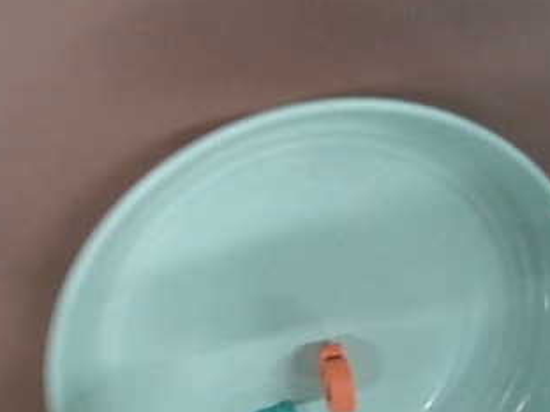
[request] Quick one: depth of the green plate at (200, 226)? Answer in a sentence.
[reply] The green plate at (200, 226) has a depth from the camera of 233 mm.
[request] Is it more than 400 mm from the camera to the spot at (14, 372)?
[reply] no
[request] Depth difference? the spot at (490, 103) vs. the spot at (117, 210). Answer in a sentence.
[reply] Measured from the camera, the spot at (490, 103) sits behind the spot at (117, 210) by 41 mm.
[request] What's the range from the camera to the spot at (411, 55)? Answer in a sentence.
[reply] The z-distance from the camera to the spot at (411, 55) is 237 mm.
[request] Depth estimate for the spot at (311, 192), please. Answer in a sentence.
[reply] Along the camera's viewing axis, the spot at (311, 192) is 237 mm out.
[request] Work out how far the spot at (312, 351) is from the camera's viewpoint. Answer in a sentence.
[reply] From the look of it, the spot at (312, 351) is 260 mm from the camera.
[request] Tell me how far into the scene the spot at (404, 83) sits, measured from the camera. Answer in a sentence.
[reply] The camera's distance to the spot at (404, 83) comes out to 240 mm.
[request] How far would I have to move to get from the spot at (117, 210) to the green plate at (200, 226) in a straight line? Answer in a sentence.
[reply] The distance of the spot at (117, 210) from the green plate at (200, 226) is about 35 mm.
